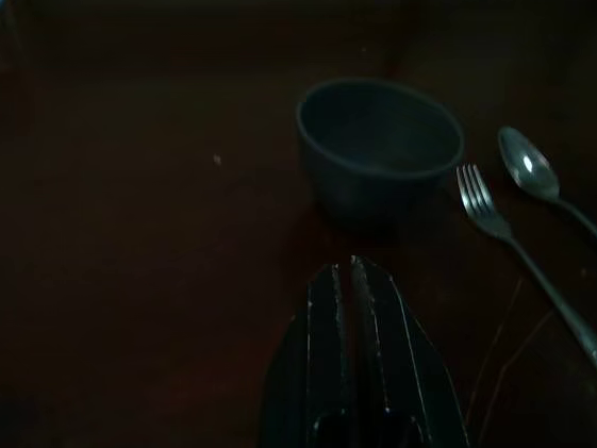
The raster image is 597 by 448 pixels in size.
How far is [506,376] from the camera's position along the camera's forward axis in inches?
9.14

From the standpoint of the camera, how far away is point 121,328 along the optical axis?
22.5 cm

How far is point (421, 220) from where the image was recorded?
30.7 cm

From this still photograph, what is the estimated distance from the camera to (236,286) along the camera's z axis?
0.251m

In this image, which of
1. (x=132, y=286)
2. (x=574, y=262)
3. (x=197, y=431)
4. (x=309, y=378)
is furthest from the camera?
(x=574, y=262)

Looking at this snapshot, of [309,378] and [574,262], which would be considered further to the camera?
[574,262]

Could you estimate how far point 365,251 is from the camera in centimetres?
28.0

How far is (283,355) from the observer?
0.078 metres

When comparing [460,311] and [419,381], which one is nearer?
[419,381]

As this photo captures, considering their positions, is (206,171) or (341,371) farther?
(206,171)

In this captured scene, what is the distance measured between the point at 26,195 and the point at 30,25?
25.1 cm

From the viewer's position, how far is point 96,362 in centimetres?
21.1

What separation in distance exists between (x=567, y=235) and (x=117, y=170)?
12.92 inches

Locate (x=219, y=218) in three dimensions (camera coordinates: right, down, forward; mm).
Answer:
(-51, -4, 286)

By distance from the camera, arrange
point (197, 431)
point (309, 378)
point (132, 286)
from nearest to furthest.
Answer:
point (309, 378) < point (197, 431) < point (132, 286)

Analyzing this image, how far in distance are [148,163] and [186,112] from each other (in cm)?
7.2

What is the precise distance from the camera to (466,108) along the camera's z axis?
42.5 cm

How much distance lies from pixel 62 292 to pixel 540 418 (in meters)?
0.258

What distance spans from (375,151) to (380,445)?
0.260m

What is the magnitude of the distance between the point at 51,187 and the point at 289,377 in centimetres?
27.2

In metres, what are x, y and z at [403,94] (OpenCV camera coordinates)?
(0.071, -0.087, 0.287)

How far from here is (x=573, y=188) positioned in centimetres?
35.6

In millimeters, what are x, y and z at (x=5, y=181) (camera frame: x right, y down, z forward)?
(-190, -28, 286)
